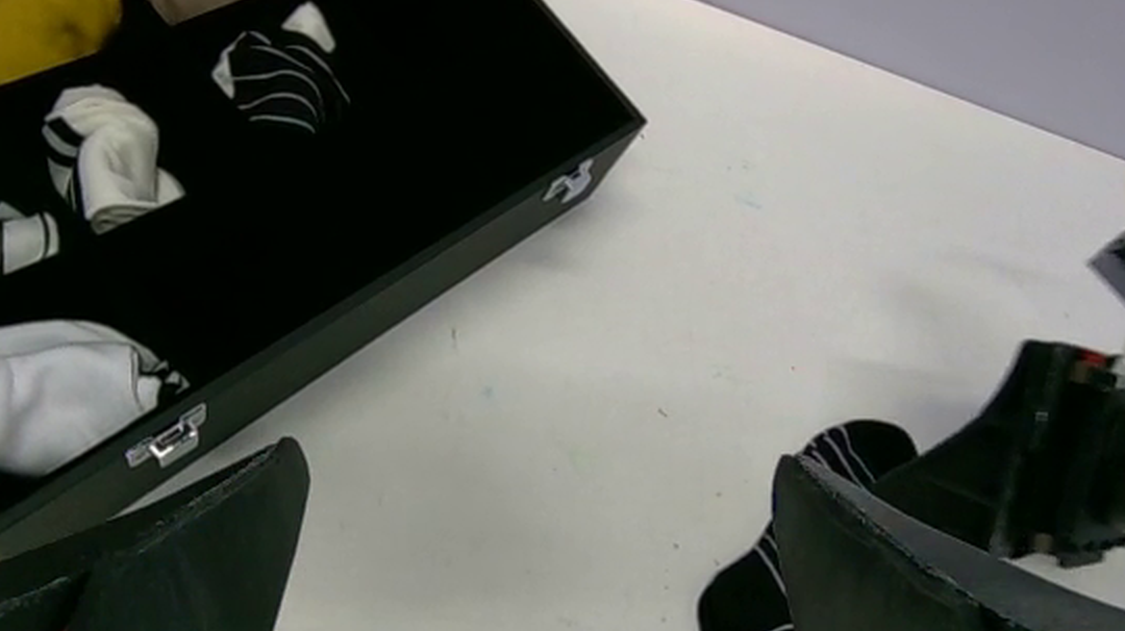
Q1. Edge to edge, how wide is the sock at pixel (103,138) in cm?
A1. The sock at pixel (103,138) is roughly 4.8 centimetres across.

Q2. How far is it from the fabric at pixel (53,11) over to the sock at pixel (103,138) in cm?
A2. The vector from the fabric at pixel (53,11) to the sock at pixel (103,138) has a length of 6.7 centimetres.

